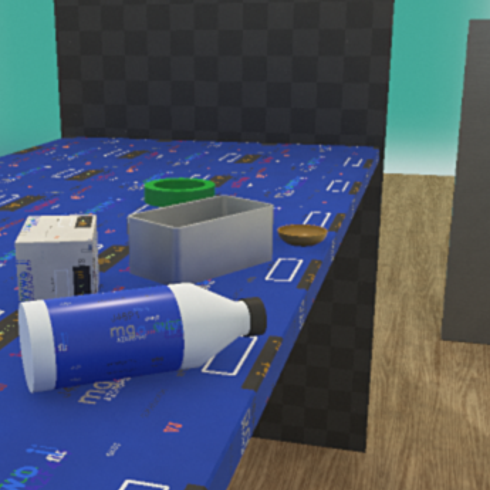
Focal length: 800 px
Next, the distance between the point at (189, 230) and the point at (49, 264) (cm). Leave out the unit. 14.7
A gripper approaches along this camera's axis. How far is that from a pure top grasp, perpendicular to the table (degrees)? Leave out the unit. 75
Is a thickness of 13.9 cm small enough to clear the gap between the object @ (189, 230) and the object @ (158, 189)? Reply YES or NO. YES
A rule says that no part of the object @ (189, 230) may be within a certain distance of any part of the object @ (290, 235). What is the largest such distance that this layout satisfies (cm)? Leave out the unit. 4.5
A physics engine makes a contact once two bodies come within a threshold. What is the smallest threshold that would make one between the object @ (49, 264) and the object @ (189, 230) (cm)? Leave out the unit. 3.6
